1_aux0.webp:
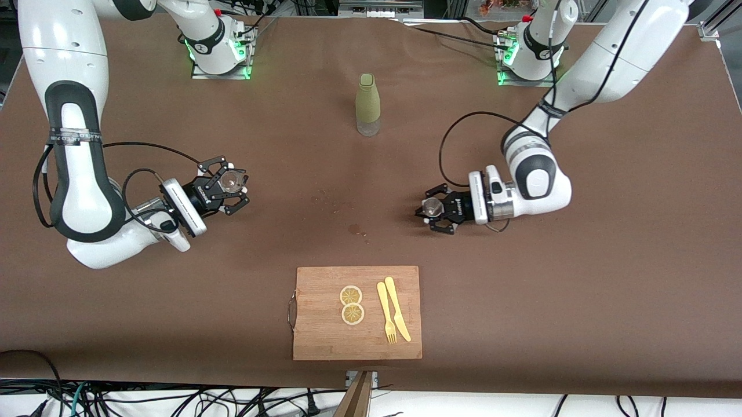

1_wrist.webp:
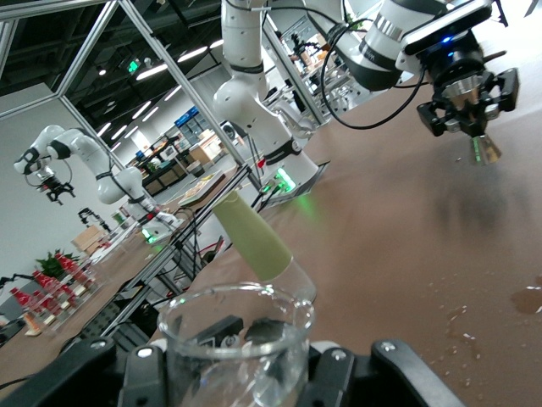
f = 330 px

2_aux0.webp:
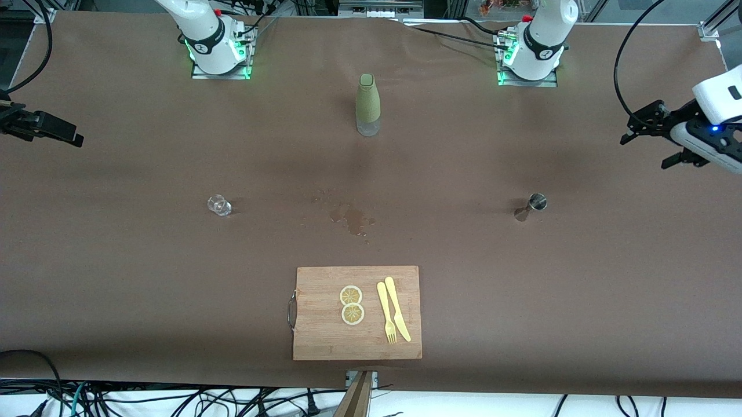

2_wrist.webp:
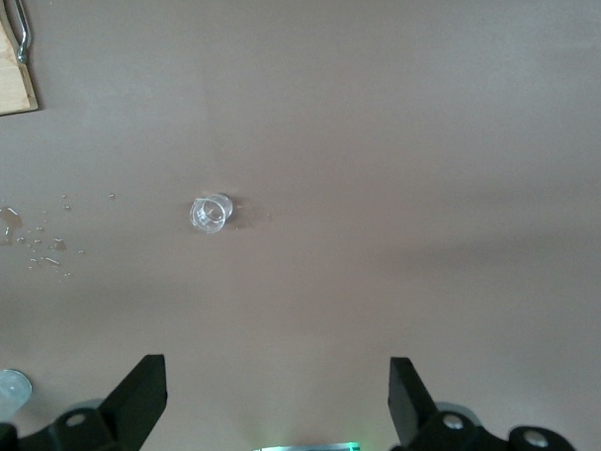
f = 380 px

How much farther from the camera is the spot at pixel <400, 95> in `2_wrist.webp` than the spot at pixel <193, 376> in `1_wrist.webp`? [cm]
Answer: 42.4
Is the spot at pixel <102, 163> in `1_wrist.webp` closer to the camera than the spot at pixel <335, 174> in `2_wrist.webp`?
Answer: No
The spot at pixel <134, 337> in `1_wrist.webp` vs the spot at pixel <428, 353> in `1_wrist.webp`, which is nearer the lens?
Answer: spot at pixel <428, 353> in `1_wrist.webp`
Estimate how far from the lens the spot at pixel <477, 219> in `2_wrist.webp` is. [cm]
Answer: 57.8
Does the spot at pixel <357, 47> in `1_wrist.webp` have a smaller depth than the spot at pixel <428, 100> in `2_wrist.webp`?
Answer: No
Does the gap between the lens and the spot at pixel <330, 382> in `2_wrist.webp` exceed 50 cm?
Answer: Yes
